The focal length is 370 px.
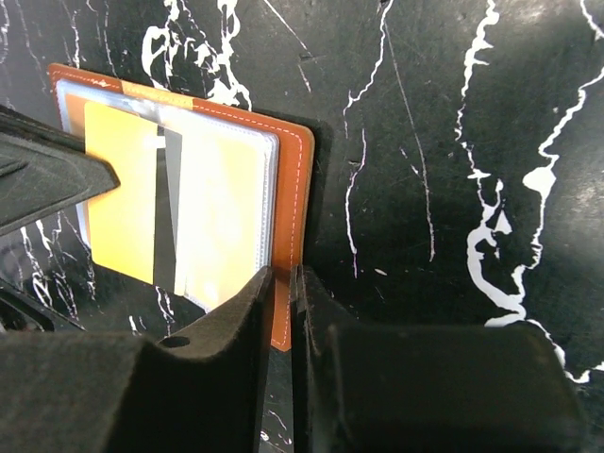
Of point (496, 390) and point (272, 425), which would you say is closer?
point (496, 390)

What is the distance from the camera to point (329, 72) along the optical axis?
11.6 centimetres

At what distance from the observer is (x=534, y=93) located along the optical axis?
0.091m

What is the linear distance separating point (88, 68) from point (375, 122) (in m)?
0.149

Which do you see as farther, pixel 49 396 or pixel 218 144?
pixel 218 144

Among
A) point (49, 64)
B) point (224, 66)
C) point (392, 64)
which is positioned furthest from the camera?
point (49, 64)

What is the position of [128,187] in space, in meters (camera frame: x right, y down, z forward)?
(-0.080, -0.020, 0.170)

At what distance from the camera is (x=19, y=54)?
205 mm

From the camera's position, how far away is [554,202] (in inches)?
3.83

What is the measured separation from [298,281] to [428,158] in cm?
6.0

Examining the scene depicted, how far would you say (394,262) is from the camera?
0.422ft

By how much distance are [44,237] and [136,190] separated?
0.162 meters

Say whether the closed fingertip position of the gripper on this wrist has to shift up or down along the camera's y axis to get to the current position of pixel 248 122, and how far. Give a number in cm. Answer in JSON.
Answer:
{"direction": "up", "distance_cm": 5.6}

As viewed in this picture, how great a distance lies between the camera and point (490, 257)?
111 millimetres

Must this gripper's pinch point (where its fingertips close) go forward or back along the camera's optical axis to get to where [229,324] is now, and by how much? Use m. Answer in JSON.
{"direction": "back", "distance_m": 0.063}

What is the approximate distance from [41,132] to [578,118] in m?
0.196

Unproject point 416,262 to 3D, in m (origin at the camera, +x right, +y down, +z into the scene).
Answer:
(0.038, 0.011, 0.124)

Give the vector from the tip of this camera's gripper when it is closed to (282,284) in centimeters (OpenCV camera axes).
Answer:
(0.0, 0.5, 0.3)

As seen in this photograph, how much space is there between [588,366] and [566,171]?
5.9cm

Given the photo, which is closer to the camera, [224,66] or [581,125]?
[581,125]

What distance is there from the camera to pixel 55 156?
6.18 inches

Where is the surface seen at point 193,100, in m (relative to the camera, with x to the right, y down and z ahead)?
(-0.043, -0.051, 0.146)

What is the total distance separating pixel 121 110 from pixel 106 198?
46 mm

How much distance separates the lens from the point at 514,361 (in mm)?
32

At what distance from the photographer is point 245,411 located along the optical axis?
3.22 inches

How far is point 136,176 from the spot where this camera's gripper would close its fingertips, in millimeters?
79

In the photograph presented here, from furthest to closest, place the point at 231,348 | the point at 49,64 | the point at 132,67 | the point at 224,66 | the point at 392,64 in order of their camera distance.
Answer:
the point at 49,64
the point at 132,67
the point at 224,66
the point at 392,64
the point at 231,348
